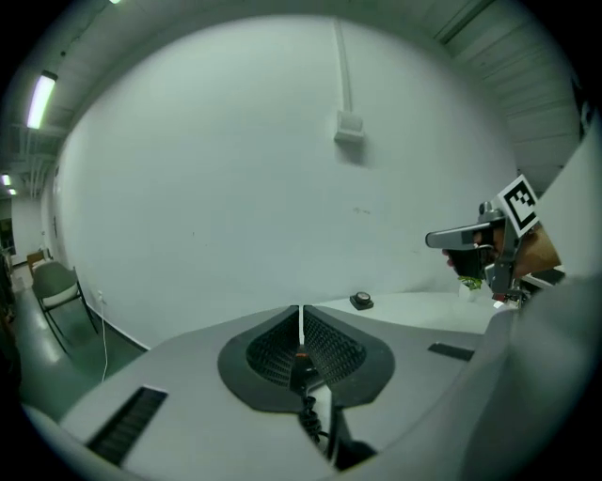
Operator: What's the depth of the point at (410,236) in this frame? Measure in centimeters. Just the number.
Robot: 46.5
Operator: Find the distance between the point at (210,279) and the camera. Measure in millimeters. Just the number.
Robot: 470
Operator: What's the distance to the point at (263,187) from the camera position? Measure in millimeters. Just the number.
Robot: 417
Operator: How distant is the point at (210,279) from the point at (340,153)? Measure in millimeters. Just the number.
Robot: 636
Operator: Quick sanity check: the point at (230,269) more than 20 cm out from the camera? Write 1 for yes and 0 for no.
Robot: 1
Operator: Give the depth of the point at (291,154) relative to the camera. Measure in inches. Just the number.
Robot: 15.7
